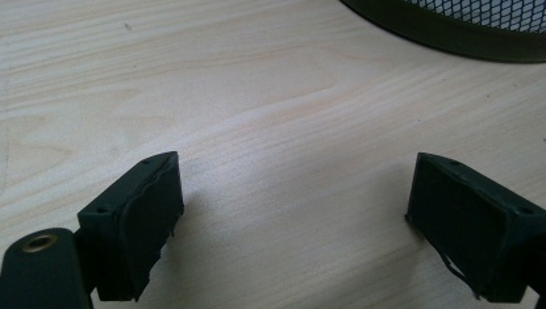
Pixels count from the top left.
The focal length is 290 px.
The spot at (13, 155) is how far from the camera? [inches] 4.4
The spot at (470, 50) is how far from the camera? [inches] 5.2
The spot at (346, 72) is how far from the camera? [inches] 5.2
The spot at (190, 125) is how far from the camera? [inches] 4.6
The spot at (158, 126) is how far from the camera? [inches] 4.6
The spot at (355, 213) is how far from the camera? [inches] 4.0
